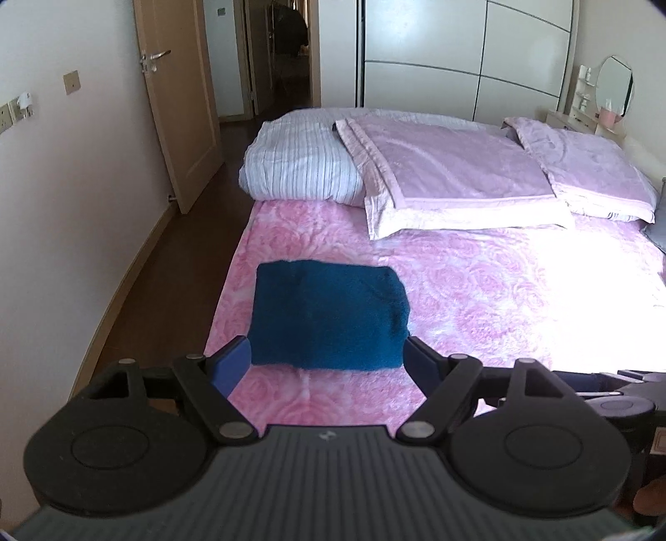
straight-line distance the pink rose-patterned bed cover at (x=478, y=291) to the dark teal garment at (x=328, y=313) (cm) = 35.8
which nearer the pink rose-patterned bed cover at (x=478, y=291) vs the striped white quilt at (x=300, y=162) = pink rose-patterned bed cover
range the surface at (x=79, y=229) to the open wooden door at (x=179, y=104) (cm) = 89.3
